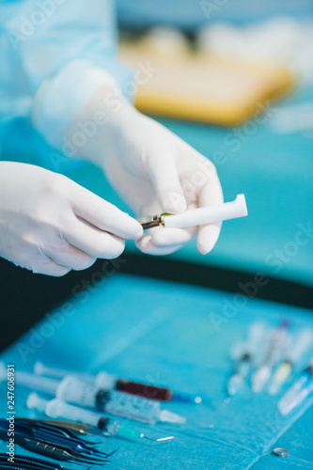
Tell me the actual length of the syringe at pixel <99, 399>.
13.3 cm
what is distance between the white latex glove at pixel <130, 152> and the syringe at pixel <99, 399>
20.2 cm
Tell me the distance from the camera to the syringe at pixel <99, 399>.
64.0 cm
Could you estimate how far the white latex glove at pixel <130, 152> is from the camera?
69.8 cm
